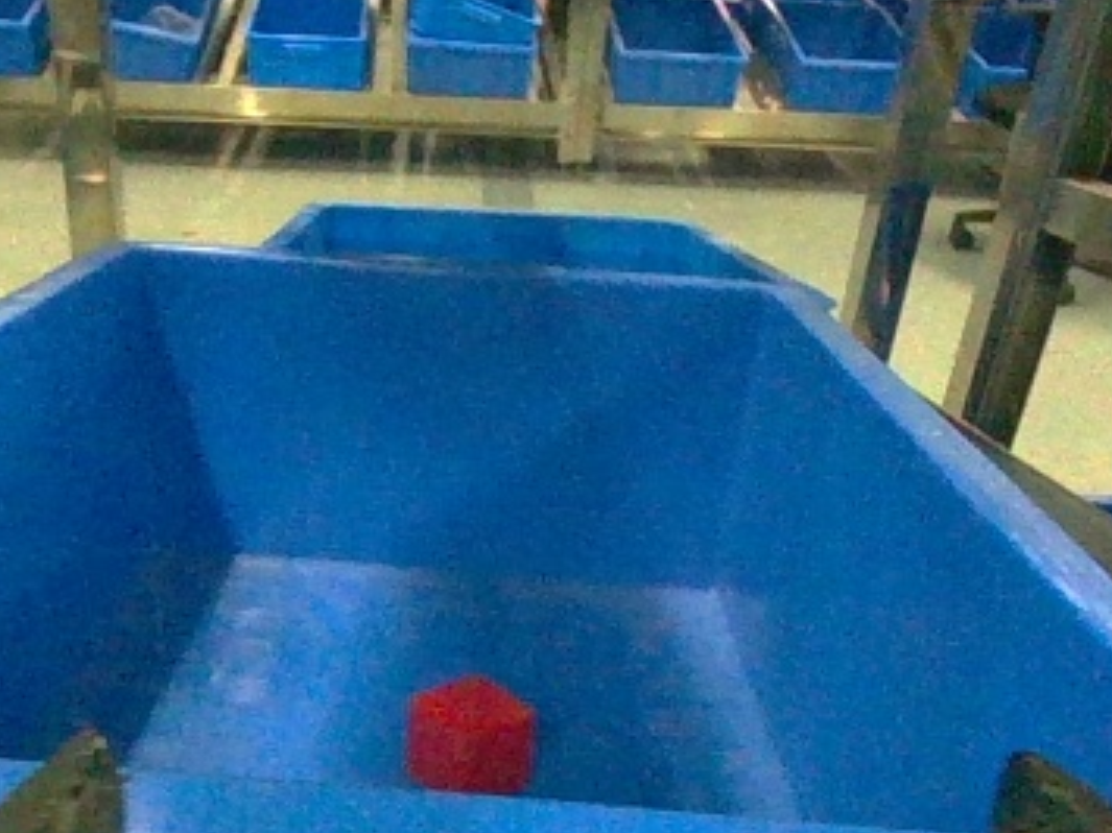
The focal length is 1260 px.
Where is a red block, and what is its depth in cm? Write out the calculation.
Pixel: (468, 724)
Edge pixels: (408, 735), (534, 735)
Apparent size = 534 - 408 = 126 px
Real size: about 4.8 cm
Depth = focal length * real size / apparent size = 1260 * 4.8 / 126 = 48.0 cm
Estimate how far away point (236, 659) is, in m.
0.59
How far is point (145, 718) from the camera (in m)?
0.54
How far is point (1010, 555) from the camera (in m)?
0.32
